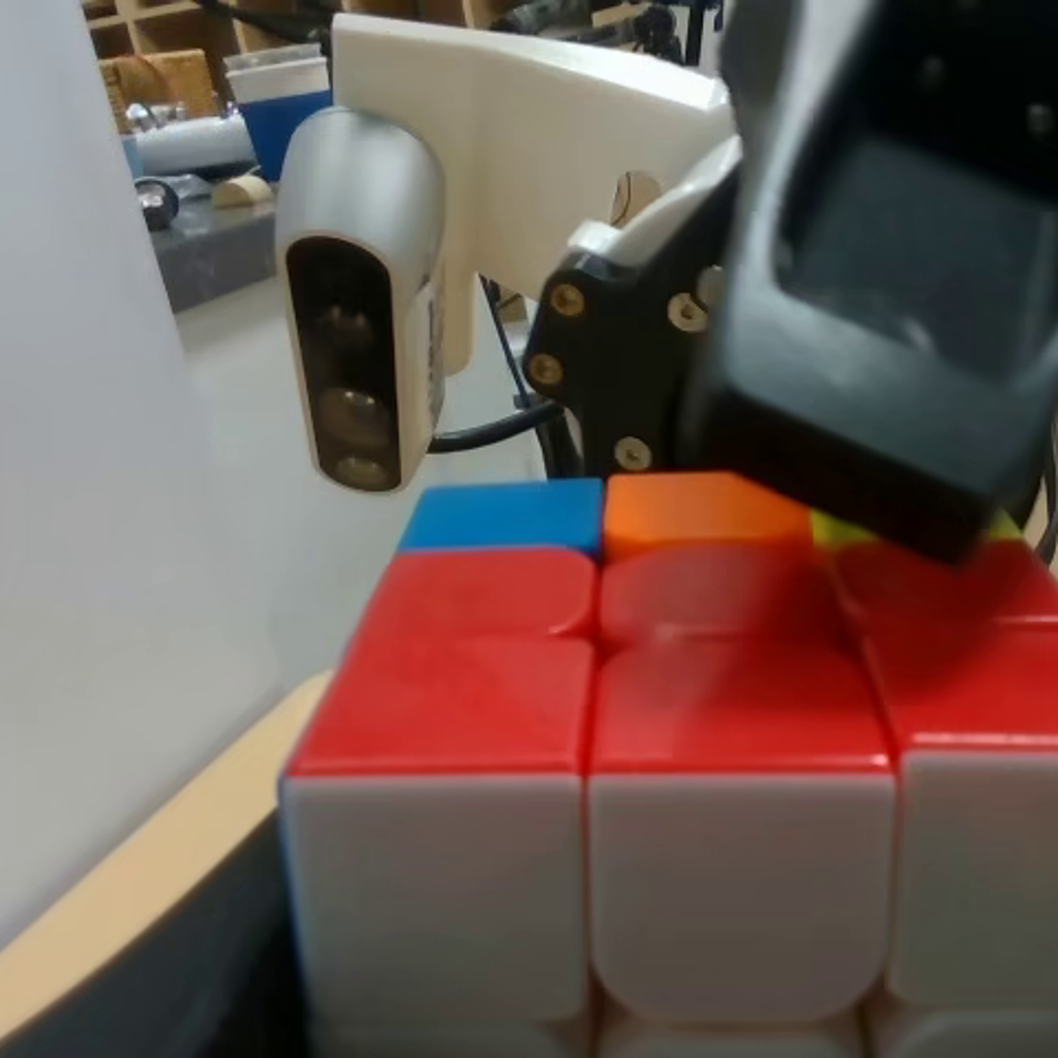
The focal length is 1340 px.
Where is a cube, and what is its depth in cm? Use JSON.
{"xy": [739, 759], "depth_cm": 7.7}
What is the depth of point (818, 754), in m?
0.077
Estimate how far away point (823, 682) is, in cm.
8.5
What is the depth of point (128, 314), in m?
0.759
